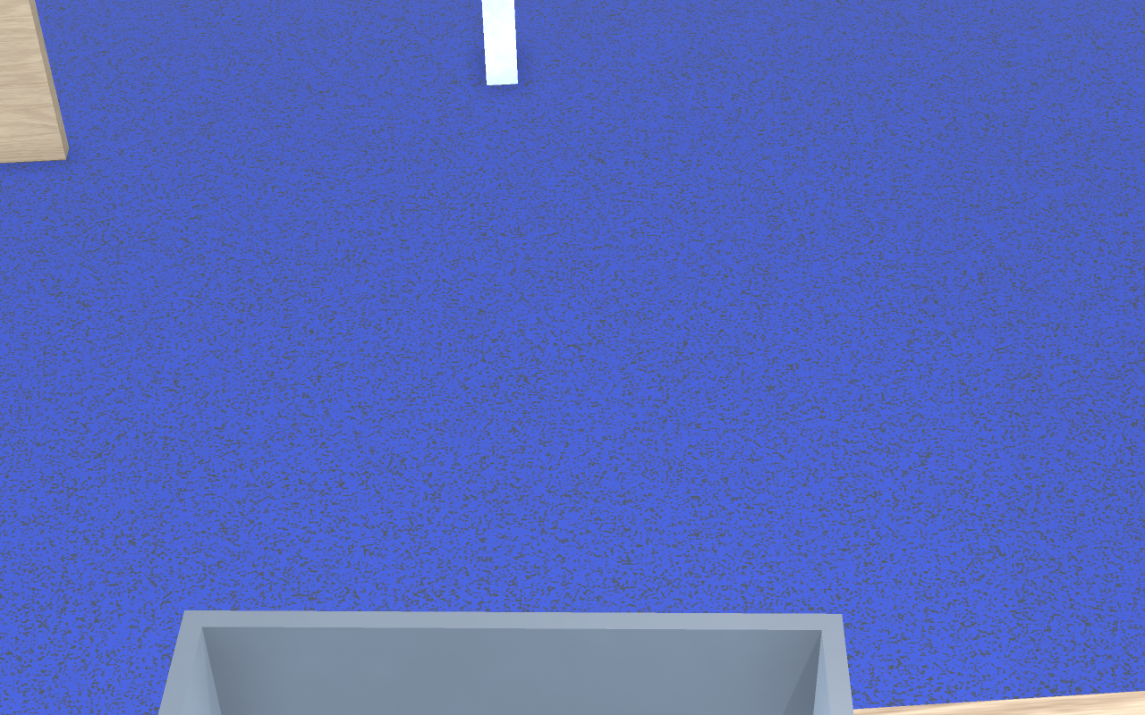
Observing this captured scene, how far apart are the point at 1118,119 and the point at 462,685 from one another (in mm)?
2220

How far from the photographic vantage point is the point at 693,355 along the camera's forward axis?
2398 mm

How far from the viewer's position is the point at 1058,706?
93.9 cm

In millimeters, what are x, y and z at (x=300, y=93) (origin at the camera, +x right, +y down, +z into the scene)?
(-436, -423, 2922)

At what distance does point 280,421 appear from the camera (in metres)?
2.31

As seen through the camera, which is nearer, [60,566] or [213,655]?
[213,655]

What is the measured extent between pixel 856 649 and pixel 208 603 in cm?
72.9

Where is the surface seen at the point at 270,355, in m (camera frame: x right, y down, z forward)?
(-0.399, -0.003, 2.415)

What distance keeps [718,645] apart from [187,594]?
4.468 feet

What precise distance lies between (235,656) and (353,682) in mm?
56

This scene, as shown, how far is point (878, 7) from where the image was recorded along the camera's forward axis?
10.168ft

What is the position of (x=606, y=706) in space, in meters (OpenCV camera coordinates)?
(0.016, 0.164, 0.858)

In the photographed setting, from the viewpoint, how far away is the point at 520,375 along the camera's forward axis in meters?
2.37

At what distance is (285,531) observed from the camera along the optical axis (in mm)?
2161

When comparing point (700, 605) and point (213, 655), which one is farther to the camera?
point (700, 605)

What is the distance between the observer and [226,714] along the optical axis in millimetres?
869

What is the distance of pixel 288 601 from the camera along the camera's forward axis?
2074 millimetres

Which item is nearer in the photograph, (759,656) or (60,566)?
(759,656)

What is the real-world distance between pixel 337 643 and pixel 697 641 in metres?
0.16

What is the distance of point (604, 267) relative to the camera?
2549mm

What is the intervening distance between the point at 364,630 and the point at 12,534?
1456mm
